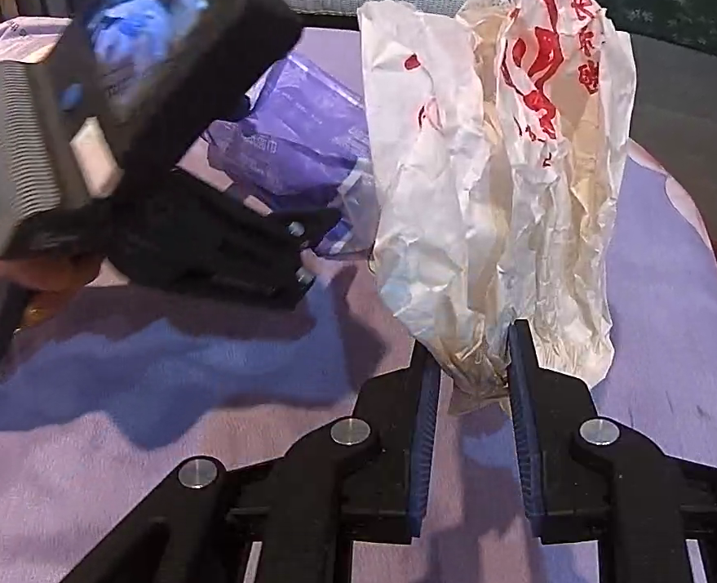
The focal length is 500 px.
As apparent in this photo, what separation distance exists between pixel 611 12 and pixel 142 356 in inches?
86.30

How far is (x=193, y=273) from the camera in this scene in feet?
0.571

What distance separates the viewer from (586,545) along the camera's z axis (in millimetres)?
159

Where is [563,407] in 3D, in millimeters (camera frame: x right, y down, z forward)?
(36, 22, 86)

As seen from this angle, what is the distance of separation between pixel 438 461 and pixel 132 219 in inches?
5.61

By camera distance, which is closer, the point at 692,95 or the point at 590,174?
the point at 590,174

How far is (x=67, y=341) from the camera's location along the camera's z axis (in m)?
0.240

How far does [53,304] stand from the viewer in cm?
15.4

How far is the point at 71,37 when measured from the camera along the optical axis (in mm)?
124

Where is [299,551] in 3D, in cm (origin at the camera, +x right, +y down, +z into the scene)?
(-0.9, 3.4, 6.0)

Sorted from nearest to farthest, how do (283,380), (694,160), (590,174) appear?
1. (590,174)
2. (283,380)
3. (694,160)

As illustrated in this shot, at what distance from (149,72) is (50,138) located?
0.127ft

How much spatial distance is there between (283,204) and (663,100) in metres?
1.552

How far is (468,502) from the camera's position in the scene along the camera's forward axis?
0.179m

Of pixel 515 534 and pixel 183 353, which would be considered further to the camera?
pixel 183 353

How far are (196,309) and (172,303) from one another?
15mm

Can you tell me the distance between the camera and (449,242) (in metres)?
0.108

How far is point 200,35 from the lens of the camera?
11.1 cm

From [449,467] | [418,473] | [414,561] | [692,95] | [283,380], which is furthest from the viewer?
[692,95]

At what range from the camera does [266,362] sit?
23.6cm

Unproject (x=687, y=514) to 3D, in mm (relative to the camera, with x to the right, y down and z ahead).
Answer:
(47, 37, 59)

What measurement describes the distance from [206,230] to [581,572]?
0.183m
